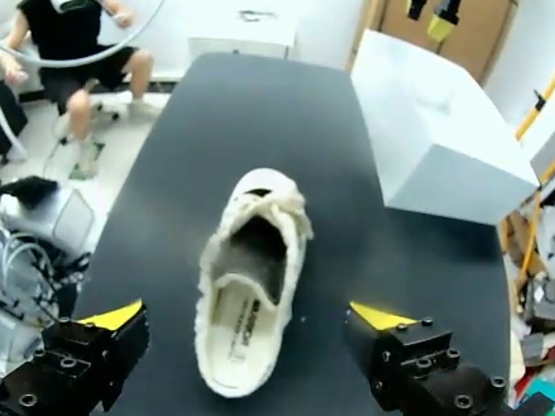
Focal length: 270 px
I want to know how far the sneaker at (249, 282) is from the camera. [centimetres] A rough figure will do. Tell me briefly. The sneaker at (249, 282) sits 22 cm from the camera.
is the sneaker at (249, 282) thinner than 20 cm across yep
